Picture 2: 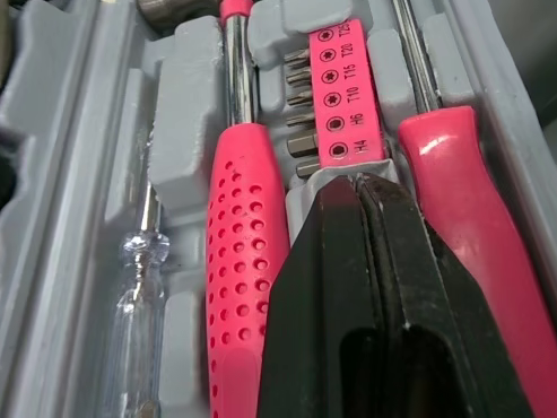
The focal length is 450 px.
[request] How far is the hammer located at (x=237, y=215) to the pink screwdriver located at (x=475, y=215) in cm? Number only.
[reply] 5.3
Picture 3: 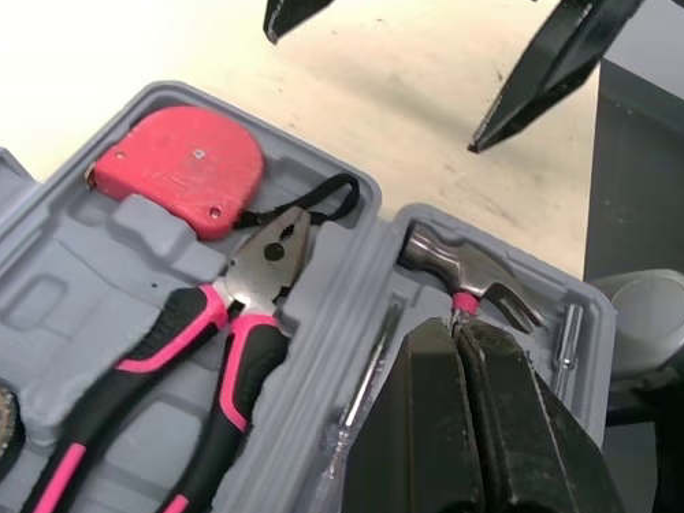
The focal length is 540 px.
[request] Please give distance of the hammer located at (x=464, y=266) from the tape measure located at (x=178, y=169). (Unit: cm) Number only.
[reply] 12.9
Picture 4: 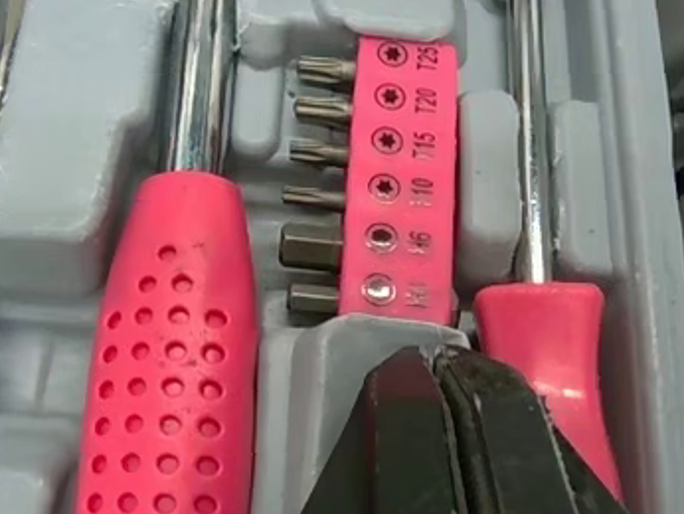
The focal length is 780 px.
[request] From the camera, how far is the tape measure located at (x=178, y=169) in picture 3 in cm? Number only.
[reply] 22.0
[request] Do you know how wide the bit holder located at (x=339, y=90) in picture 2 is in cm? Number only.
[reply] 1.6
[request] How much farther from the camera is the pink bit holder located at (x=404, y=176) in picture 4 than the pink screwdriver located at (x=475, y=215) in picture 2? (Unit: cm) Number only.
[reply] 2.1
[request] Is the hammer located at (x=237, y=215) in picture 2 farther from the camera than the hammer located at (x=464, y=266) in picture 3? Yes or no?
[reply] No
